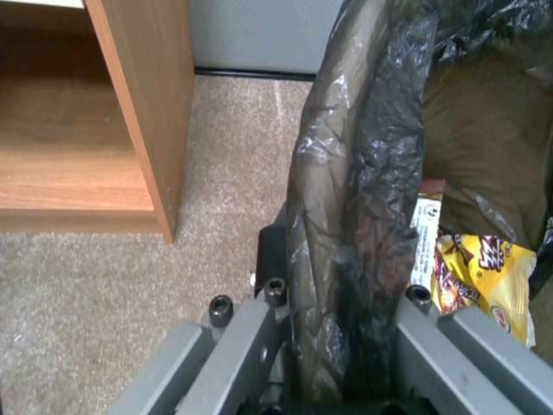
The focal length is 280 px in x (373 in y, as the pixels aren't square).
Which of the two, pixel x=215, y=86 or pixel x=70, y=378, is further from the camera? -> Pixel x=215, y=86
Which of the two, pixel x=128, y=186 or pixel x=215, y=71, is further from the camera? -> Pixel x=215, y=71
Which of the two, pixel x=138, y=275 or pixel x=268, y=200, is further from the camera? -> Pixel x=268, y=200
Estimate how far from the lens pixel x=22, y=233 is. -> Roughly 45.4 cm
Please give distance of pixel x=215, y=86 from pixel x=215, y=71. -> Roughly 3.7 cm
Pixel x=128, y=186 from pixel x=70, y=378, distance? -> Roughly 21.1 cm
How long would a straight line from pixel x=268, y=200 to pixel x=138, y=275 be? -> Roughly 24.1 cm
